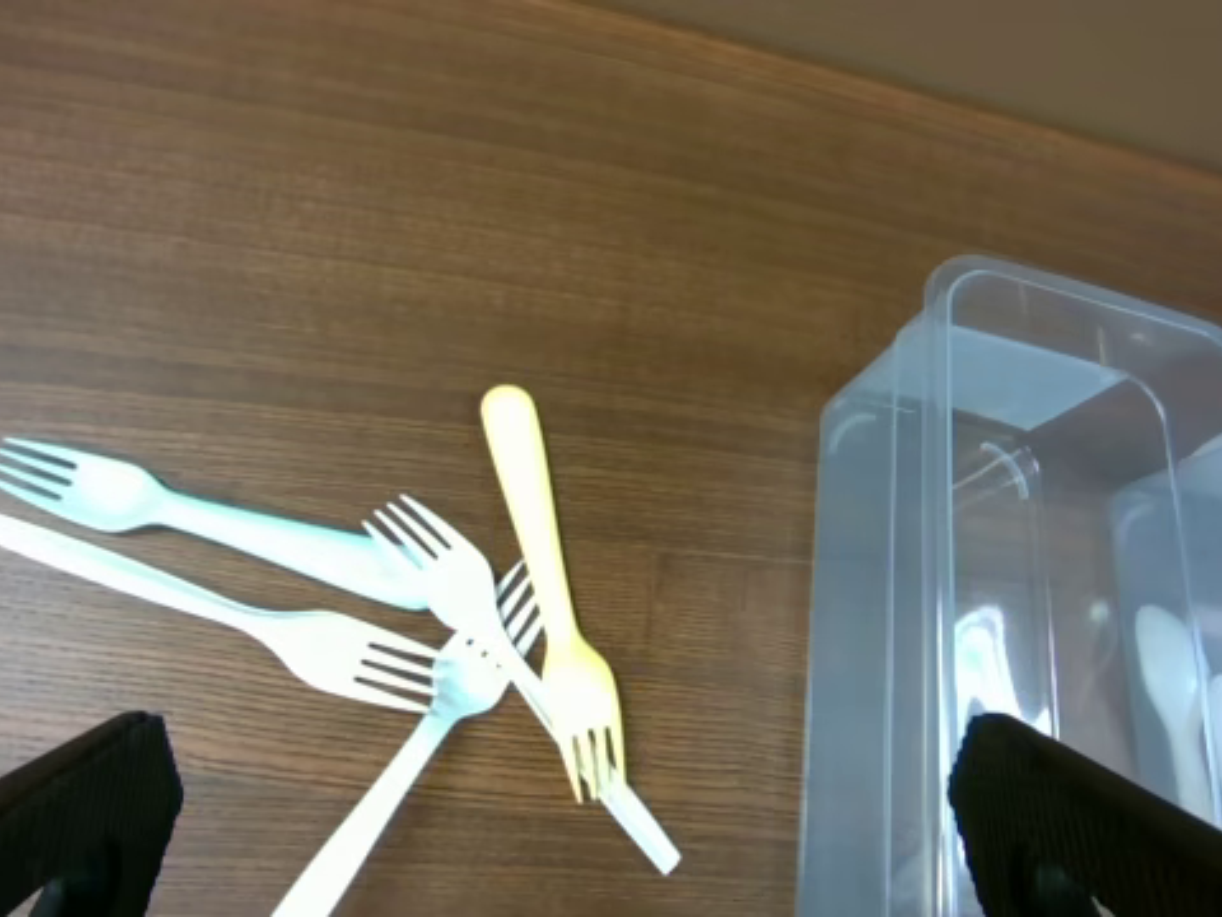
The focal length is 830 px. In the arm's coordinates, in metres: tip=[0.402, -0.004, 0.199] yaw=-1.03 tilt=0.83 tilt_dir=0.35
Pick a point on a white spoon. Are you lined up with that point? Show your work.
White spoon: at (1172, 678)
Going straight down, the gripper lands at: (443, 761)
Error right in the picture ~ 0.301 m
Error up in the picture ~ 0.035 m
Picture right, in the arm's axes = (cos(yaw), sin(yaw)) = (cos(-1.03), sin(-1.03)) = (0.515, -0.857)
Picture up, in the arm's axes = (-sin(yaw), cos(yaw)) = (0.857, 0.515)
Move = error right * picture right + error up * picture up = 0.301 * (0.515, -0.857) + 0.035 * (0.857, 0.515) = (0.185, -0.240) m
Goal = tip + move = (0.402, -0.004) + (0.185, -0.240) = (0.587, -0.244) m
Length of the move = sqrt(0.185**2 + (-0.240)**2) = 0.303 m
Lined up (within 0.02 m)? 0.303 >= 0.02, so no
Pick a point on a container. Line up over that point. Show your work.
Container: at (1042, 434)
Going straight down, the gripper lands at: (443, 761)
Error right in the picture ~ 0.262 m
Error up in the picture ~ 0.143 m
Picture right, in the arm's axes = (cos(yaw), sin(yaw)) = (cos(-1.03), sin(-1.03)) = (0.515, -0.857)
Picture up, in the arm's axes = (-sin(yaw), cos(yaw)) = (0.857, 0.515)
Move = error right * picture right + error up * picture up = 0.262 * (0.515, -0.857) + 0.143 * (0.857, 0.515) = (0.257, -0.151) m
Goal = tip + move = (0.402, -0.004) + (0.257, -0.151) = (0.659, -0.155) m
Length of the move = sqrt(0.257**2 + (-0.151)**2) = 0.298 m
Lined up before moving (within 0.02 m)? 0.298 >= 0.02, so no
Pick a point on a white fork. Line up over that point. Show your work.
White fork: at (352, 658)
Going straight down, the gripper lands at: (443, 761)
Error right in the picture ~ -0.034 m
Error up in the picture ~ 0.034 m
Picture right, in the arm's axes = (cos(yaw), sin(yaw)) = (cos(-1.03), sin(-1.03)) = (0.515, -0.857)
Picture up, in the arm's axes = (-sin(yaw), cos(yaw)) = (0.857, 0.515)
Move = error right * picture right + error up * picture up = -0.034 * (0.515, -0.857) + 0.034 * (0.857, 0.515) = (0.012, 0.047) m
Goal = tip + move = (0.402, -0.004) + (0.012, 0.047) = (0.414, 0.043) m
Length of the move = sqrt(0.012**2 + 0.047**2) = 0.049 m
Lined up before moving (within 0.02 m)? 0.049 >= 0.02, so no
